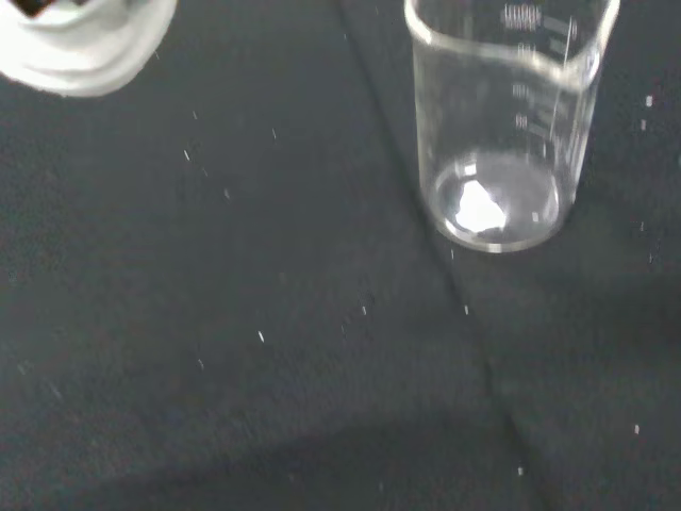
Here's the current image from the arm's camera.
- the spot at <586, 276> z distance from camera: 267 millimetres
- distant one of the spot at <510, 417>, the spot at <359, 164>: the spot at <359, 164>
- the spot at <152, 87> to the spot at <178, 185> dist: 82 millimetres
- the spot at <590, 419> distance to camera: 234 millimetres
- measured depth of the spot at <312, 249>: 285 millimetres
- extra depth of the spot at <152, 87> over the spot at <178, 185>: 49 millimetres
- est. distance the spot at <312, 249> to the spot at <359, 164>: 55 millimetres
